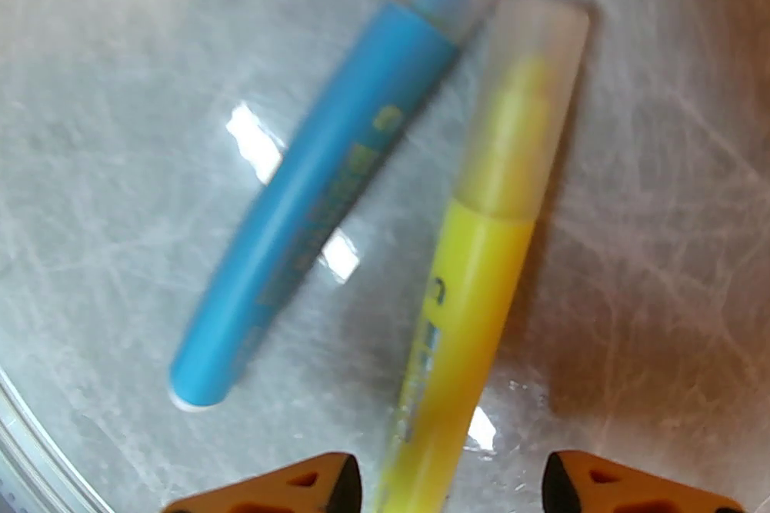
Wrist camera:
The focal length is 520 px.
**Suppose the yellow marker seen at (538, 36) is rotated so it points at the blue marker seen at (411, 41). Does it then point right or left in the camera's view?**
Left.

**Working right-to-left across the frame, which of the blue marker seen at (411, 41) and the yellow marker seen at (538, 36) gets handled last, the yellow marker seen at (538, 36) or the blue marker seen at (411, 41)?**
The blue marker.

